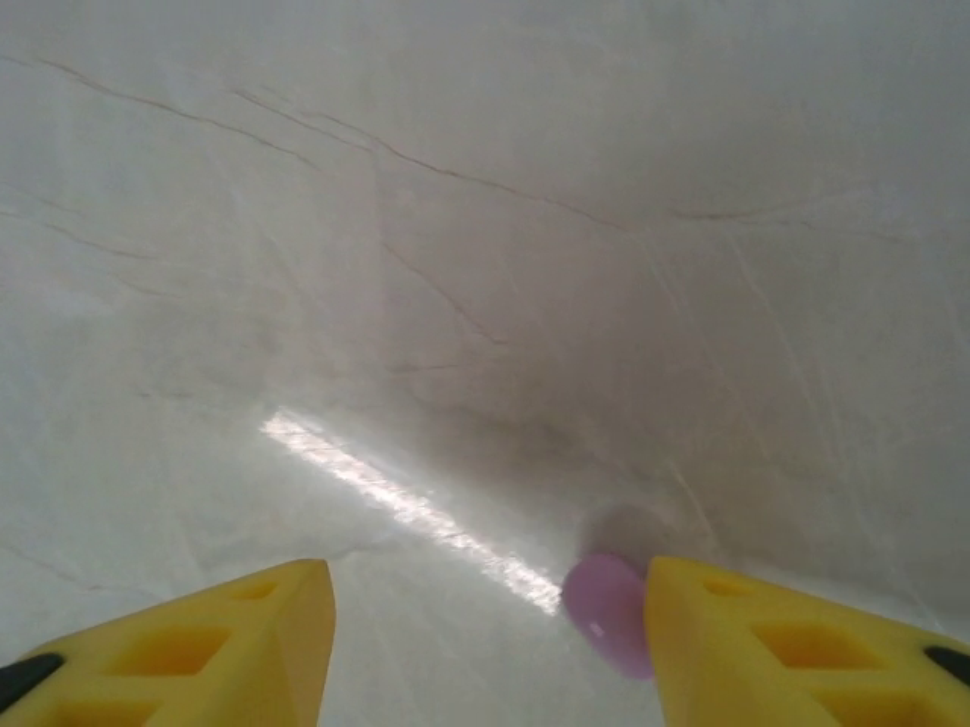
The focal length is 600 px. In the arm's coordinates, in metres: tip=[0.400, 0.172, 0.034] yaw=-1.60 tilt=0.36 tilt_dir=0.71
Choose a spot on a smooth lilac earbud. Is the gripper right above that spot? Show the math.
Smooth lilac earbud: at (607, 609)
Going straight down, the gripper lands at: (512, 532)
Offset right in the image: about 0.017 m
Offset up in the image: about -0.010 m
Image right, in the arm's axes = (cos(yaw), sin(yaw)) = (cos(-1.60), sin(-1.60)) = (-0.029, -1.000)
Image up, in the arm's axes = (-sin(yaw), cos(yaw)) = (1.000, -0.029)
Move = offset right * image right + offset up * image up = 0.017 * (-0.029, -1.000) + (-0.010) * (1.000, -0.029) = (-0.010, -0.017) m
Target = tip + move = (0.400, 0.172) + (-0.010, -0.017) = (0.390, 0.155) m
Distance to move = sqrt((-0.010)^2 + (-0.017)^2) = 0.01972 m
Lined up (within 0.02 m)? 0.01972 < 0.02, so yes
